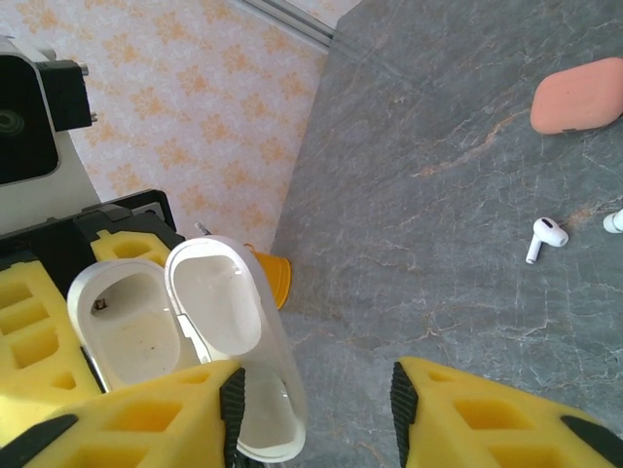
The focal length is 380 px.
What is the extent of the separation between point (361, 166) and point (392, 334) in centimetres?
23.6

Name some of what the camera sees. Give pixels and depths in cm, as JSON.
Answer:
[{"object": "table", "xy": [458, 195], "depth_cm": 35.1}, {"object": "white charging case", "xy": [127, 327], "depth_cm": 10.6}, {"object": "lid", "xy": [216, 292], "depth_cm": 9.6}]

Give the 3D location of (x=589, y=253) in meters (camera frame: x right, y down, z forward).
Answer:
(0.175, 0.014, 0.240)

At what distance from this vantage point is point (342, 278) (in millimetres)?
488

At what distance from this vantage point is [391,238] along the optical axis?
0.419m

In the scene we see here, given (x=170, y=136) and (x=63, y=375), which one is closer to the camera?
(x=63, y=375)

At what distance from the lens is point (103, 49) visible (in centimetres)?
64.4

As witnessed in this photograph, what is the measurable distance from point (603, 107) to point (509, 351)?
172 millimetres

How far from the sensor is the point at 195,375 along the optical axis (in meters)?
0.078

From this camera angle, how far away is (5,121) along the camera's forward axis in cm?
12.1

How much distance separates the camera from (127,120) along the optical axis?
0.673m

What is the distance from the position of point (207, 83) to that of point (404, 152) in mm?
460

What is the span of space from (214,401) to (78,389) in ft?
0.129

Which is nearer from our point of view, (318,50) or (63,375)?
(63,375)

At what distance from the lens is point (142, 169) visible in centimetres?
69.4

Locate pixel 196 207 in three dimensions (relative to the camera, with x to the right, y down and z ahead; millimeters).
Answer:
(-233, -46, 742)

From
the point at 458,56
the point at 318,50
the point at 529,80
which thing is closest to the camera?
the point at 529,80

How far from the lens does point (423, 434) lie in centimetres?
6.7
